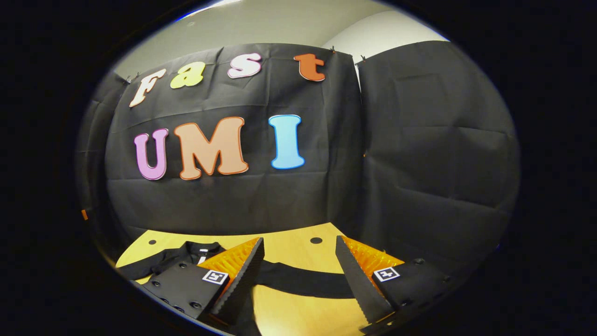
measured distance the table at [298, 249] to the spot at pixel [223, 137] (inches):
26
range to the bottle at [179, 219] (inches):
no bottle visible
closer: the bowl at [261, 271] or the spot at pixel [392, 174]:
bowl not found
